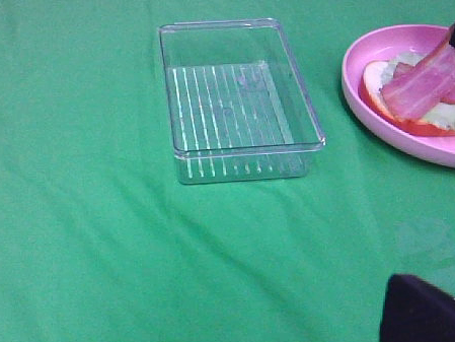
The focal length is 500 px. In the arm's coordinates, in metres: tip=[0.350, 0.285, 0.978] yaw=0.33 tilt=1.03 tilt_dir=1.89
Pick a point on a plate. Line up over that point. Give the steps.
Plate: at (377, 122)
Where the gripper would land: below the picture
Gap right in the picture ~ 0.197 m
Gap up in the picture ~ 0.289 m
Picture right, in the arm's axes = (cos(yaw), sin(yaw)) = (cos(0.33), sin(0.33)) = (0.946, 0.324)
Picture up, in the arm's axes = (-sin(yaw), cos(yaw)) = (-0.324, 0.946)
Move = gap right * picture right + gap up * picture up = 0.197 * (0.946, 0.324) + 0.289 * (-0.324, 0.946) = (0.093, 0.337) m
Goal = tip + move = (0.350, 0.285) + (0.093, 0.337) = (0.443, 0.622) m
Length of the move = sqrt(0.093**2 + 0.337**2) = 0.350 m
Lined up before moving (within 0.02 m)? 0.350 >= 0.02, so no
